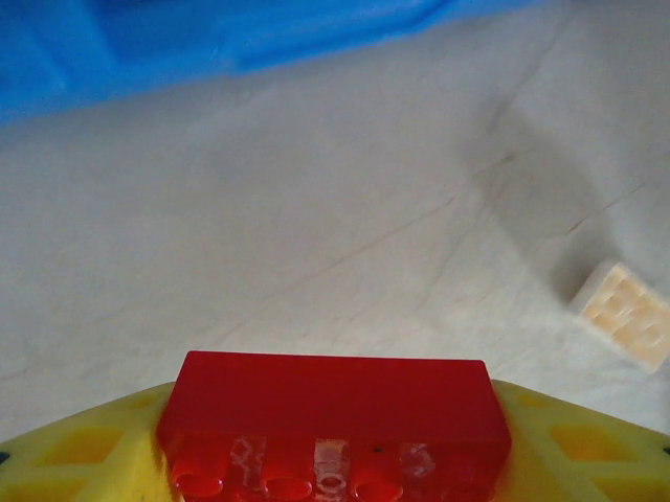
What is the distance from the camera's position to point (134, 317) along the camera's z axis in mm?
176

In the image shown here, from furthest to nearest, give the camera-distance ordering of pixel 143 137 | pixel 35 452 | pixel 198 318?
pixel 198 318 > pixel 143 137 > pixel 35 452

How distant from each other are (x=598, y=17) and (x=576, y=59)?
2.0 cm

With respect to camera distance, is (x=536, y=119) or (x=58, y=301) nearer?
(x=58, y=301)

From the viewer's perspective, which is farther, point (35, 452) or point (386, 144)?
point (386, 144)

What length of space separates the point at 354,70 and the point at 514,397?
0.467 feet

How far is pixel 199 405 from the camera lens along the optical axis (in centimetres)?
7.7

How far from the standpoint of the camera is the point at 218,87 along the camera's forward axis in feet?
0.54

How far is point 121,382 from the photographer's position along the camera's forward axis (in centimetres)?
18.1

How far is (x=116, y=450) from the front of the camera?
65 millimetres

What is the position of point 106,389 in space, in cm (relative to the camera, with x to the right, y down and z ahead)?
(-9.9, 6.1, 18.0)

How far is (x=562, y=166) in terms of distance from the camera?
20.3cm

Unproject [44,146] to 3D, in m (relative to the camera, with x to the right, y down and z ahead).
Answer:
(-0.109, -0.040, 0.155)

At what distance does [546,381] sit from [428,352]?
0.08 m

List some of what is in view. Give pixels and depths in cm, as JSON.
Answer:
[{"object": "red brick", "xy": [335, 403], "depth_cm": 7.7}]

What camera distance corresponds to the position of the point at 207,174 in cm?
17.0

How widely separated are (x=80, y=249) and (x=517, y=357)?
0.22 meters

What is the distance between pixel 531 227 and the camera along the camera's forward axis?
20.7 cm
